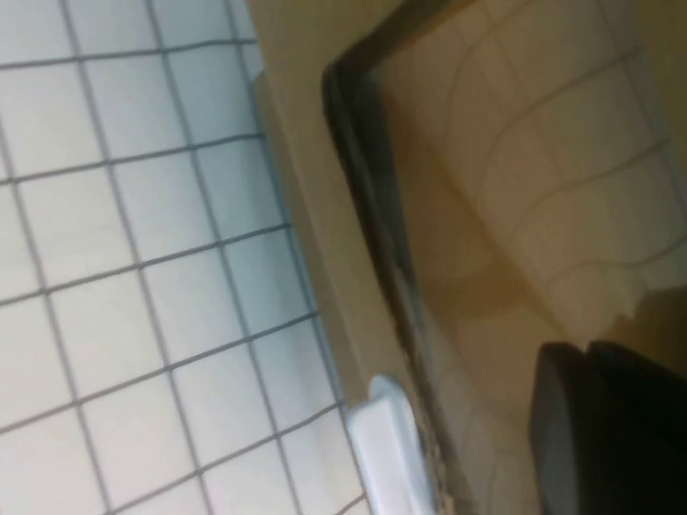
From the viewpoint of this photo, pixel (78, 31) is 0.30 meters away.
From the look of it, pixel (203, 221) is 0.32 meters from the camera.
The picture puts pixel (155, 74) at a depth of 0.32 meters.
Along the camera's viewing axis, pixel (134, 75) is 0.31 meters out.
